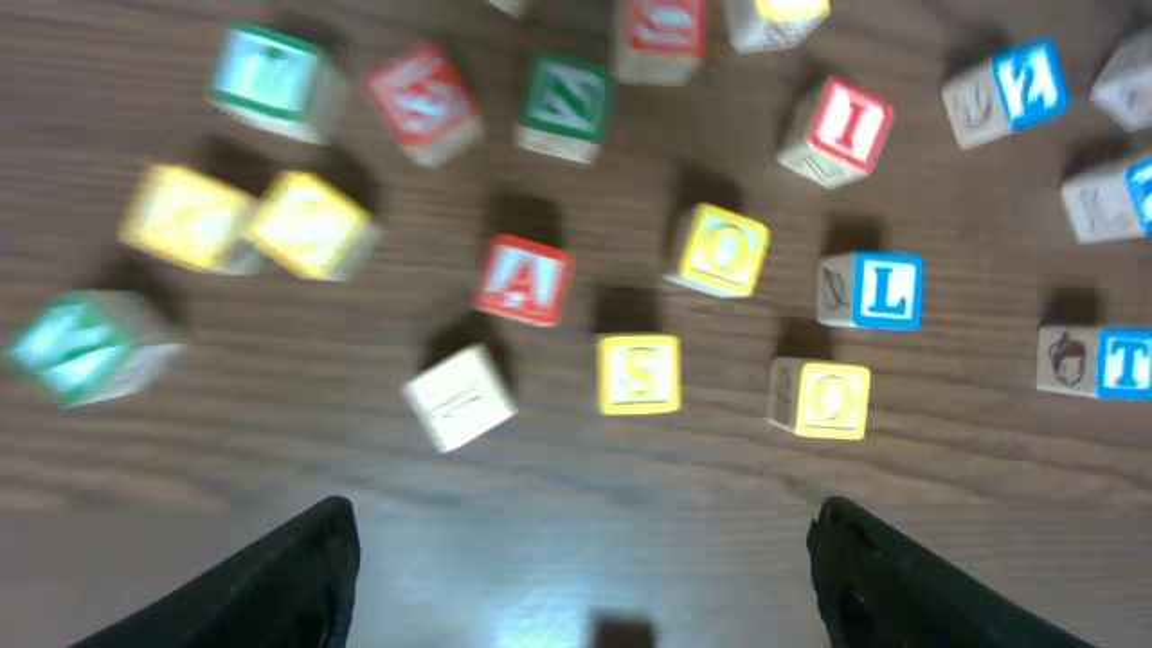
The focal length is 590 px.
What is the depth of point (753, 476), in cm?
26.5
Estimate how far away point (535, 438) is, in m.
0.253
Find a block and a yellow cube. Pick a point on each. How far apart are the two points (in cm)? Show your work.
Block: pixel (418, 90), depth ≈ 21.3 cm
Yellow cube: pixel (638, 357), depth ≈ 22.7 cm
Difference across the image ≈ 12.8 cm
Depth difference = 22.7 − 21.3 = 1.4 cm
Total distance = √(difference across the image² + depth difference²) = √(12.8² + 1.4²) = 12.9 cm
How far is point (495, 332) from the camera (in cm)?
25.0
